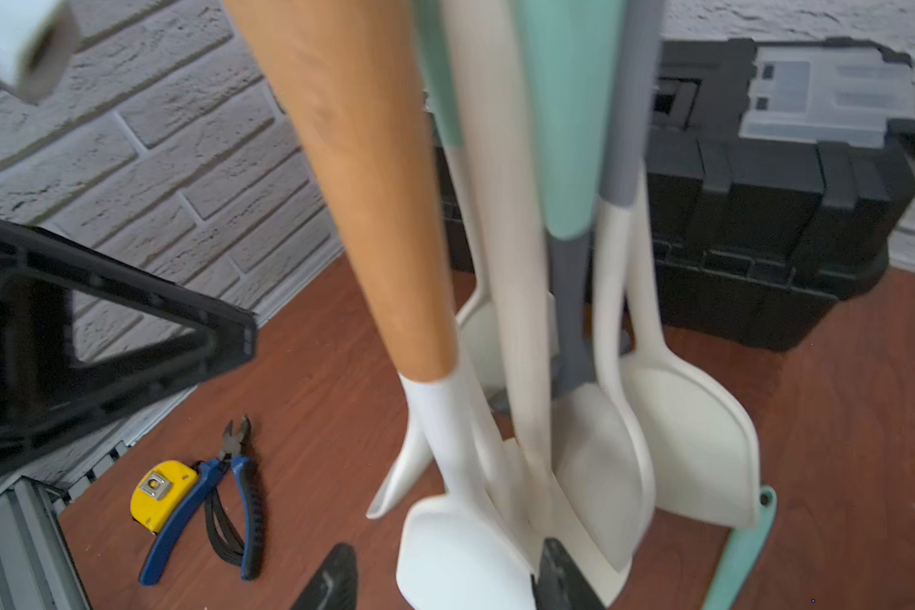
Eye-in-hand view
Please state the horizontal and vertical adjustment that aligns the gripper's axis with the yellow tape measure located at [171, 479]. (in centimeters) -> It's 28.2 cm left and 22.5 cm down.
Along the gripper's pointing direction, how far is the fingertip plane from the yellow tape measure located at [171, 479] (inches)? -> 9.8 in in the pointing direction.
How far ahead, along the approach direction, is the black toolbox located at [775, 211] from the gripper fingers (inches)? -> Estimated 9.2 in.
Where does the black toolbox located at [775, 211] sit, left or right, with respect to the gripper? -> Right, I think.
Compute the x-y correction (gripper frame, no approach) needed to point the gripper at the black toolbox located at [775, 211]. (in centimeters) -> Move the gripper 22.6 cm right and 2.8 cm up.
